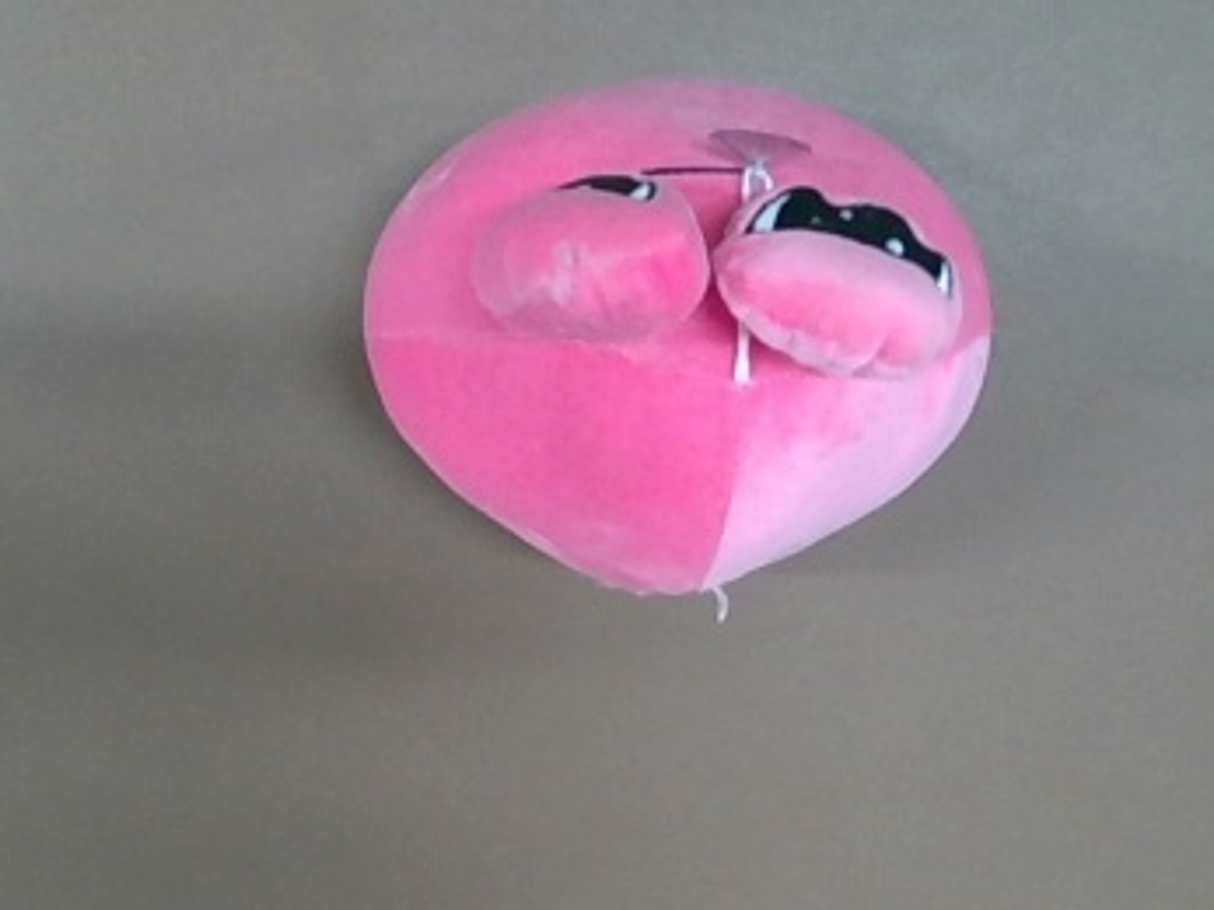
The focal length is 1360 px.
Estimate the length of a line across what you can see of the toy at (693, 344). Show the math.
Real size ≈ 14.7 cm
Opposite edges: (539, 105), (817, 537)
Apparent size = sqrt((817 - 539)^2 + (537 - 105)^2) = 514 px
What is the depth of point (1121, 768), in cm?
50.4
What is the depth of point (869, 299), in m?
0.295
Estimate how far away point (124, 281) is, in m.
0.490
